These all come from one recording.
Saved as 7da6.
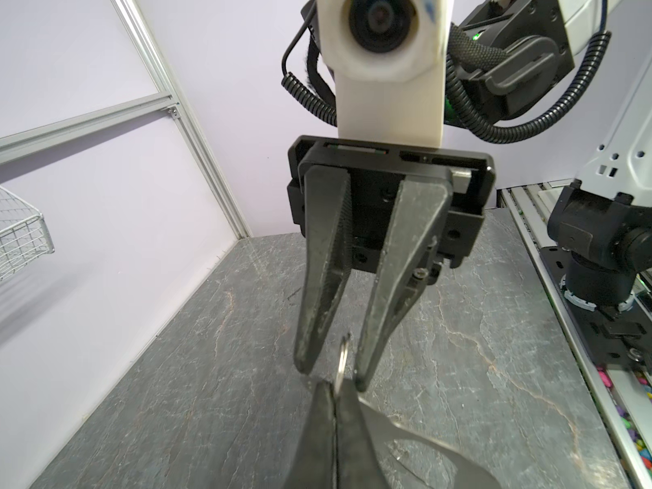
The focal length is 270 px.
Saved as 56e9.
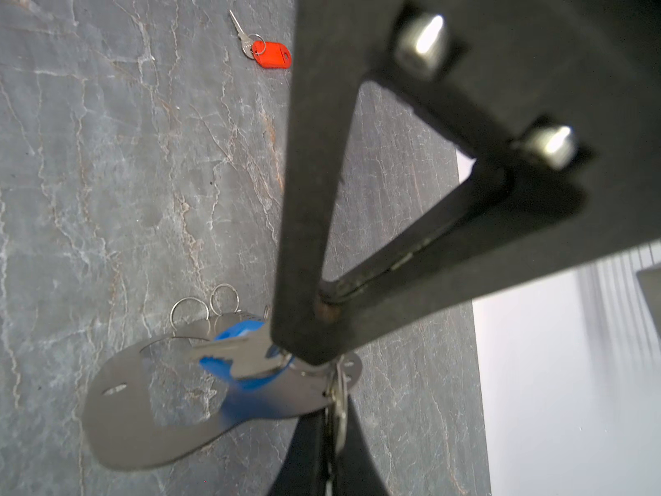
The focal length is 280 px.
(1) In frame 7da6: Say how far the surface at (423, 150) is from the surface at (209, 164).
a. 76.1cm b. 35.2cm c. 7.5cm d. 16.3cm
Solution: a
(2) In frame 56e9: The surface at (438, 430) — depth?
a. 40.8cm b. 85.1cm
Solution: a
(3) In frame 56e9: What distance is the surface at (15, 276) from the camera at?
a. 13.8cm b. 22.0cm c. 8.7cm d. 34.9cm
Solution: a
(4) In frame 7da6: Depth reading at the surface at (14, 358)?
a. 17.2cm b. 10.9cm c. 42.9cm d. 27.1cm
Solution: c
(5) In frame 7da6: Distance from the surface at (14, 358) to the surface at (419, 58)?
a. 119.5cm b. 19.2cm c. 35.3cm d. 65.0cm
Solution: d
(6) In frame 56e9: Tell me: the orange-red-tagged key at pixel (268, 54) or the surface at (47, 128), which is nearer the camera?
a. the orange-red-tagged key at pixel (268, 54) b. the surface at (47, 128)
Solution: b
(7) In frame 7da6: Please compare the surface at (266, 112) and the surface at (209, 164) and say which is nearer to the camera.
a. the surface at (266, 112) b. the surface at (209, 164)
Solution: a
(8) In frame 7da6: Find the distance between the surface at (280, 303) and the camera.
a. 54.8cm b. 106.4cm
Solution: a
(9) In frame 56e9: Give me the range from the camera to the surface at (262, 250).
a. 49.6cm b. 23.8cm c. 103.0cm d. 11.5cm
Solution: b
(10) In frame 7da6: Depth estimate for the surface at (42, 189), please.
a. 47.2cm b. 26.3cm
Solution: a
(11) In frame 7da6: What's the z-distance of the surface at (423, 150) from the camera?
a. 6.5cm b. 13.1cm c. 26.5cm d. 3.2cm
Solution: b
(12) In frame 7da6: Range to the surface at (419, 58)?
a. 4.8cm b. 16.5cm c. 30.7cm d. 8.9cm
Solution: d
